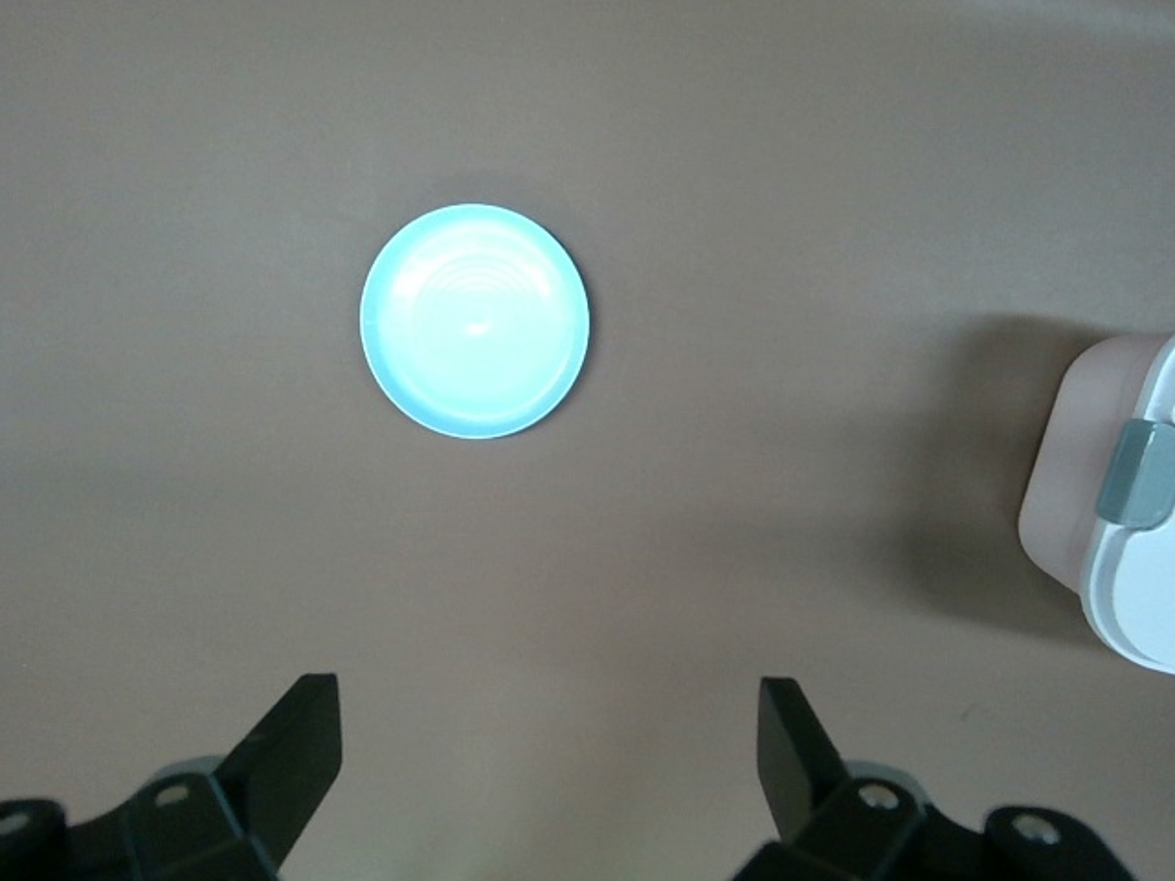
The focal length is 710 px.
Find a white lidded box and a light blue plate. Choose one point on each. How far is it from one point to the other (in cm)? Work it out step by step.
White lidded box: at (1124, 551), depth: about 43.1 cm
Light blue plate: at (476, 322), depth: about 57.8 cm
Gap in the image plane: about 45.1 cm
Depth gap = 57.8 - 43.1 = 14.7 cm
Distance = sqrt(gap in the image plane^2 + depth gap^2) = sqrt(45.1^2 + 14.7^2) = 47.4 cm
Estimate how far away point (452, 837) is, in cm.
66.3
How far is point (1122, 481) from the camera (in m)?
0.43
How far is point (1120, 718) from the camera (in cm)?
61.0
